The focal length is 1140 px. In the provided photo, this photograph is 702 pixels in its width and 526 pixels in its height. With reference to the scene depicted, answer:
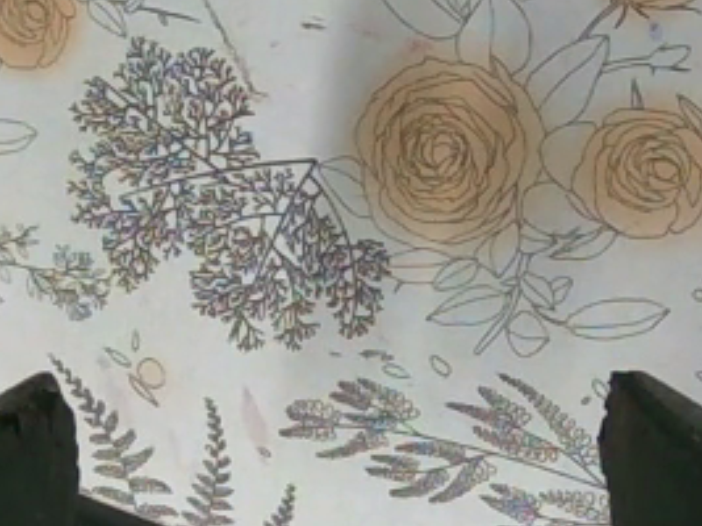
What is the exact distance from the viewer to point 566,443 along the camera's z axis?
0.797 ft

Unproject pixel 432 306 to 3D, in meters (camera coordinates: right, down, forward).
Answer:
(0.018, 0.009, 0.247)

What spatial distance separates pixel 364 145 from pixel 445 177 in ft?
0.06

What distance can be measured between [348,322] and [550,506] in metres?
0.06

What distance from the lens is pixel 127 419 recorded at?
0.916 feet

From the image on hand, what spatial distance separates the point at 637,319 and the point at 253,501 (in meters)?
0.10

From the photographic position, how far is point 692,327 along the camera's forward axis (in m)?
0.23

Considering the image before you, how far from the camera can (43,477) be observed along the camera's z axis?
0.13 meters

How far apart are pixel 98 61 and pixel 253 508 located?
0.365 feet

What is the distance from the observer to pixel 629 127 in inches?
8.87

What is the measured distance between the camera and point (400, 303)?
0.817 feet

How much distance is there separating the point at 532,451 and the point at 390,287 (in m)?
0.05

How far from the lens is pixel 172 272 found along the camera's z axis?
0.27 m

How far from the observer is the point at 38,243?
27.7 centimetres

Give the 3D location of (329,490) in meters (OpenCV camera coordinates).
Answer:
(-0.005, 0.053, 0.264)

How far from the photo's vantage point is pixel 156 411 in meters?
0.28

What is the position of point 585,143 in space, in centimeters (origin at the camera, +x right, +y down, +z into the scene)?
(4.7, -2.4, 22.9)
